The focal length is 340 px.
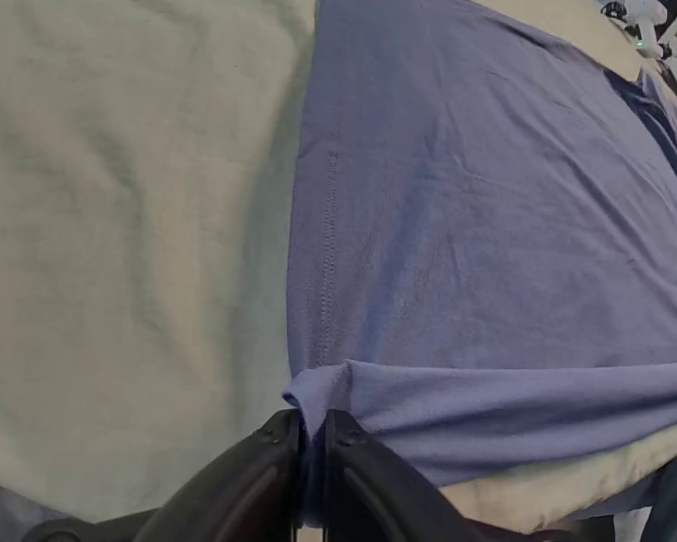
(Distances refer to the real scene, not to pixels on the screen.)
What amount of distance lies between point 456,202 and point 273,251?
0.343 ft

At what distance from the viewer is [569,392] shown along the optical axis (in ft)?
0.491

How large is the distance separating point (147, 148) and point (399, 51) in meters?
0.193

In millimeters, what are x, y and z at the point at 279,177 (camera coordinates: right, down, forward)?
(-29, -46, 161)

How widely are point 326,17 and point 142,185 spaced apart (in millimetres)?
199

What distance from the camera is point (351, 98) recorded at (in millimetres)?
191

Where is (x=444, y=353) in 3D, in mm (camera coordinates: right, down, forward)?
(50, 38, 152)

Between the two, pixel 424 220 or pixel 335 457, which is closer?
pixel 335 457

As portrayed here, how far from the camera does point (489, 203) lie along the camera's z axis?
0.616 ft

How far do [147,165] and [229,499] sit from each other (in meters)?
0.153

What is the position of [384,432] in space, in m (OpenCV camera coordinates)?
(0.020, 0.068, 0.134)

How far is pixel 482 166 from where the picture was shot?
0.197m

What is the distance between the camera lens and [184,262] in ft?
0.451

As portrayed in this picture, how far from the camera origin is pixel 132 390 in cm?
11.6

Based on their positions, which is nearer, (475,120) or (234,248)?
(234,248)

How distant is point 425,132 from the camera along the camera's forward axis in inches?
7.65

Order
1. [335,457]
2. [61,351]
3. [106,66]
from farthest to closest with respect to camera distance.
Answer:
[106,66], [61,351], [335,457]

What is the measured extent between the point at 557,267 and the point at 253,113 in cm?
20.2

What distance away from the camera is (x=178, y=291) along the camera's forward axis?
0.133m

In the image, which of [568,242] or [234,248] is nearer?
[234,248]

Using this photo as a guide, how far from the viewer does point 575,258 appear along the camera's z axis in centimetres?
19.3

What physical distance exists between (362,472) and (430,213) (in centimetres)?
13.4

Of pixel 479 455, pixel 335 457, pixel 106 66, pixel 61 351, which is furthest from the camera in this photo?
pixel 106 66
